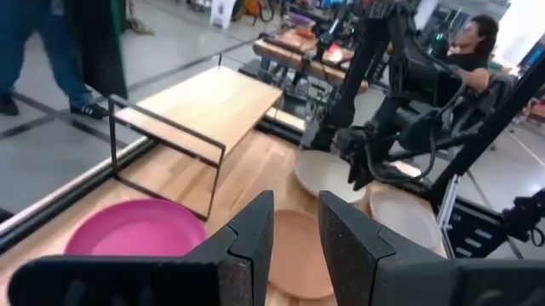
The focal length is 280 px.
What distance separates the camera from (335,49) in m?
1.99

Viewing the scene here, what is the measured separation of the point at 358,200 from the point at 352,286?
66.3 cm

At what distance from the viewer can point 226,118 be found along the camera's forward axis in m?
0.55

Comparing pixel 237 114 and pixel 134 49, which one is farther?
pixel 134 49

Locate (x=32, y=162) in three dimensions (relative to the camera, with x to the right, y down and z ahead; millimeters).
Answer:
(-1338, 41, 1511)

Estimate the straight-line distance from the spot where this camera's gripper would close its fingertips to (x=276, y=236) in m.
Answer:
0.45

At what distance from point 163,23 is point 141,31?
0.70 meters

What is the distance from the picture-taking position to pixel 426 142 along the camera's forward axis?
45.2 centimetres

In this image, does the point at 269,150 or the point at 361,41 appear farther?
the point at 269,150

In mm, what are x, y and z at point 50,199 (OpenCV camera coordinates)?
(-355, 70, 433)

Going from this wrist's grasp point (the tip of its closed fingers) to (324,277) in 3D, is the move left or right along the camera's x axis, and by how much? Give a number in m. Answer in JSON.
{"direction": "right", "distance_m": 0.079}

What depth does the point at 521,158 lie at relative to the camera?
3753mm

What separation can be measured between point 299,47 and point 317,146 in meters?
1.23

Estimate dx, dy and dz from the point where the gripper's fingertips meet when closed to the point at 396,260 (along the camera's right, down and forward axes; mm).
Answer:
(15, 3, -53)

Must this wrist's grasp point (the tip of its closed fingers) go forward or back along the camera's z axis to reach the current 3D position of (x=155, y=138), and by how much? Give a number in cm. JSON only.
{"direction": "forward", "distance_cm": 33.1}

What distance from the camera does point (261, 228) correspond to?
7.3cm

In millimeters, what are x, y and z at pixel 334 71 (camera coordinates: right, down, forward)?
(367, -513, 1690)

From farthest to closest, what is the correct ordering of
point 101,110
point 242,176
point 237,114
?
point 101,110, point 242,176, point 237,114

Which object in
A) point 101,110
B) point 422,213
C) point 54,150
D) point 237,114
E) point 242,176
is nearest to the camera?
point 237,114

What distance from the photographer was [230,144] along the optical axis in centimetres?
48.0

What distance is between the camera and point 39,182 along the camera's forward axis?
56.22 inches

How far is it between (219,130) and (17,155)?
1667 millimetres

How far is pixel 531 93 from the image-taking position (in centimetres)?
60.7

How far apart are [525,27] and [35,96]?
551.0 cm

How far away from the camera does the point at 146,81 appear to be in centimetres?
259.9

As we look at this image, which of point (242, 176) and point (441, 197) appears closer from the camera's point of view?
point (242, 176)

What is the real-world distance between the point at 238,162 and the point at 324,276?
0.33 m
